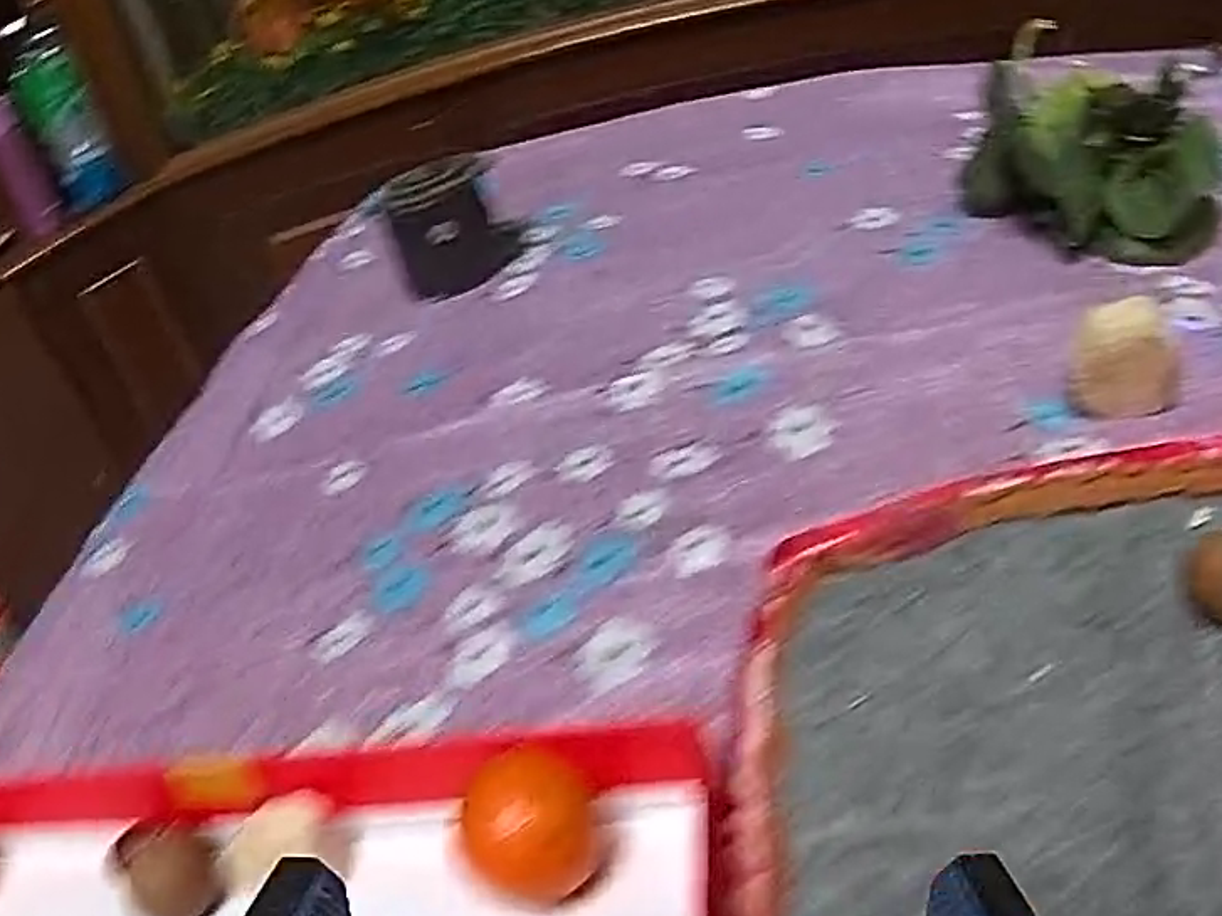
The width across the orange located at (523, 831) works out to 2.9 cm.
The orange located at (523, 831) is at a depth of 21.3 cm.
